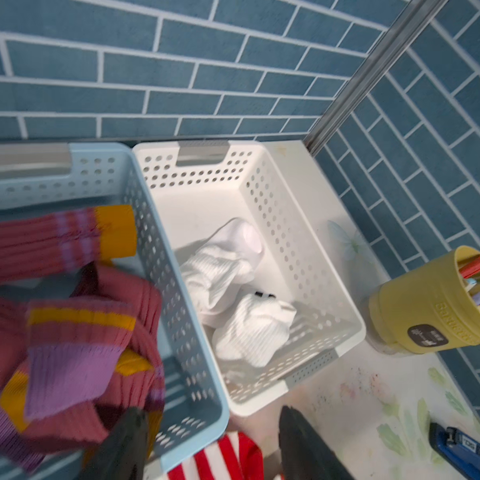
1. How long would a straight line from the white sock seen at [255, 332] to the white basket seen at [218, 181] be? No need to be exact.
239 millimetres
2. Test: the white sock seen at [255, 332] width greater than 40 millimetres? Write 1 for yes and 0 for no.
1
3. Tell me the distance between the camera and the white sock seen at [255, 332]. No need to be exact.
286 millimetres
